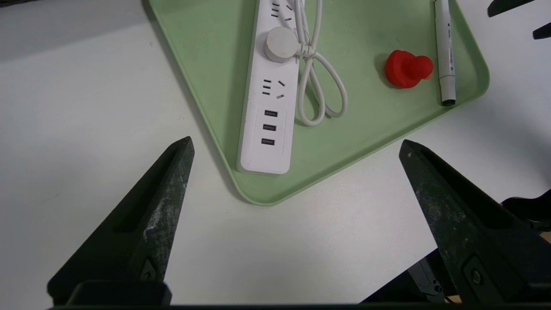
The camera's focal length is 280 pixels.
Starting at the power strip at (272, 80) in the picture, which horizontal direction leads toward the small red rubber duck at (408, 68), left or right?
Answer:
right
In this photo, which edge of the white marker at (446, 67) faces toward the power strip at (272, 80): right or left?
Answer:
left
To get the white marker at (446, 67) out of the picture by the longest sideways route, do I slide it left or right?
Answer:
left
